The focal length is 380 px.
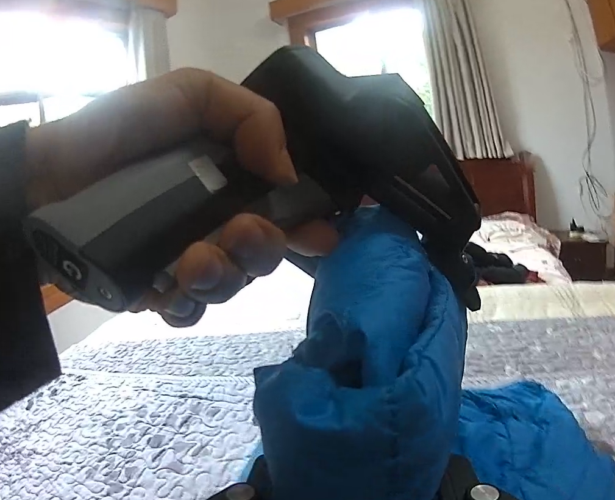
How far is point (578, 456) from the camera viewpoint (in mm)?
206

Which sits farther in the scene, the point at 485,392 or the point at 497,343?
the point at 497,343

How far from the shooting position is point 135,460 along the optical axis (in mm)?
362

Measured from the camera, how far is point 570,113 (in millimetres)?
2310

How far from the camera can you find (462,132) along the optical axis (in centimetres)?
257.0

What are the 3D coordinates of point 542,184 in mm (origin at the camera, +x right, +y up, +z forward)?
(1776, 596, 2491)

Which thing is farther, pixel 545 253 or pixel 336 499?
pixel 545 253

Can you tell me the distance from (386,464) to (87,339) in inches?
38.73

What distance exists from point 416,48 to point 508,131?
39.08 inches

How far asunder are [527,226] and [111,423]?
2488 millimetres

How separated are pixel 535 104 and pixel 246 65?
234.7 centimetres

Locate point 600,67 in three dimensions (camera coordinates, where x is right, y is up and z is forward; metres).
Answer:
(2.240, 1.687, 2.127)

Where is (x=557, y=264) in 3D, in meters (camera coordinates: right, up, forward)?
(1.290, -0.018, 1.649)

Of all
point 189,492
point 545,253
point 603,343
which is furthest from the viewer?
point 545,253

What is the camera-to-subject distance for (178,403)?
1.540 ft

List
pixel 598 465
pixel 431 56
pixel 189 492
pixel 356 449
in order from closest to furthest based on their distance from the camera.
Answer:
pixel 356 449
pixel 598 465
pixel 189 492
pixel 431 56

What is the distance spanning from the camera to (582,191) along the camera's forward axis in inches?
93.03

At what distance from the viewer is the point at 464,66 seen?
2464 mm

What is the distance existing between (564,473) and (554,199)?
290.8 centimetres

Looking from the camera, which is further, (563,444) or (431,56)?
(431,56)

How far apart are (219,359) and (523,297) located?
1.746 feet

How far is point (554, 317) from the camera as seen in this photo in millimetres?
484

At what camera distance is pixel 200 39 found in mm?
2577
